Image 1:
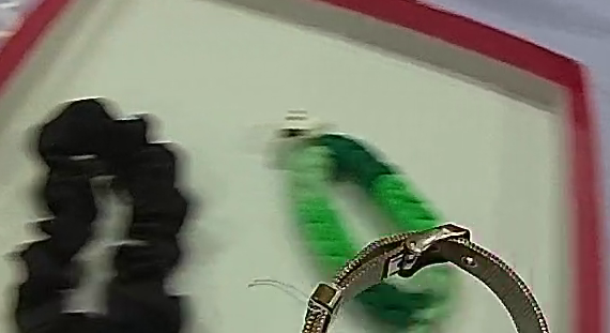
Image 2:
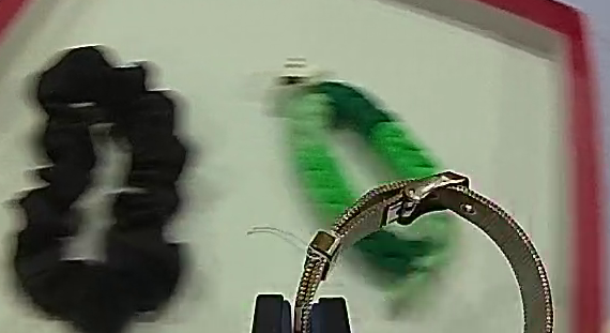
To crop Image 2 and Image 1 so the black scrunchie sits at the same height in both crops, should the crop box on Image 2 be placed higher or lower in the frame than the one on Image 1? higher
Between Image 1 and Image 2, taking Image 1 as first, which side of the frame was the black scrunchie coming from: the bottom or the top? the bottom
